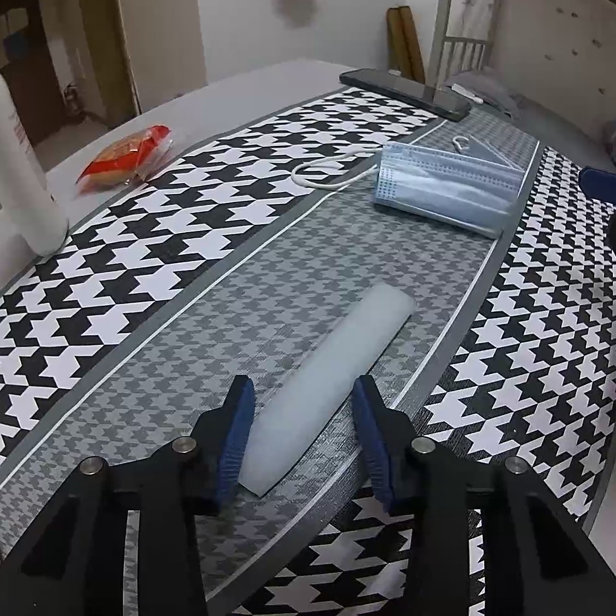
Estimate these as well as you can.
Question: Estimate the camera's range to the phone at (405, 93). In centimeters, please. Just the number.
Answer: 30.4

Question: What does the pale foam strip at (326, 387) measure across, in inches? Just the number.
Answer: 0.9

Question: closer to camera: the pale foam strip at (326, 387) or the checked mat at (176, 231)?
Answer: pale foam strip

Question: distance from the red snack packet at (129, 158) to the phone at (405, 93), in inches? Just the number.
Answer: 11.9

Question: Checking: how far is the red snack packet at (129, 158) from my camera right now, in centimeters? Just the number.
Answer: 20.4

